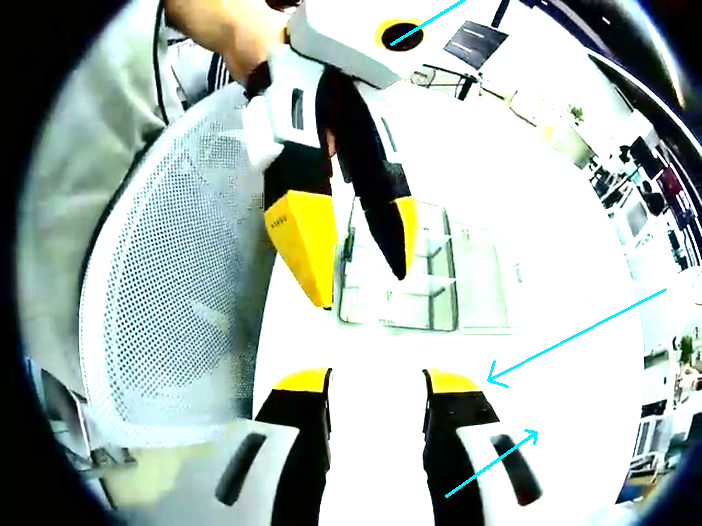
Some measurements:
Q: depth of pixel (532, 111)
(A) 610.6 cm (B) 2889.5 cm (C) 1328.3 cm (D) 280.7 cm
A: D
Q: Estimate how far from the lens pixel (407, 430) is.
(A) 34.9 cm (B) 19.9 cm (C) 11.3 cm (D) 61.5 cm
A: B
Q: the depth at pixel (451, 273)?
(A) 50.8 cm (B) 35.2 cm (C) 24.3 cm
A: C
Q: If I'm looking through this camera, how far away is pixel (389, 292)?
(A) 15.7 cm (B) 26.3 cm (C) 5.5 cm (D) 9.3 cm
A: B
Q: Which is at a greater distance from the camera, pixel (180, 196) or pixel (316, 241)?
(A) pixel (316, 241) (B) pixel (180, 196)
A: B
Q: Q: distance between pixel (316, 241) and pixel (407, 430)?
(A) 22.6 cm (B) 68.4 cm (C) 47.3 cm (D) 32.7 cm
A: A
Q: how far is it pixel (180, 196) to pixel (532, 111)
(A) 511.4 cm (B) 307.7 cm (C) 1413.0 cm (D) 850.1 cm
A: A
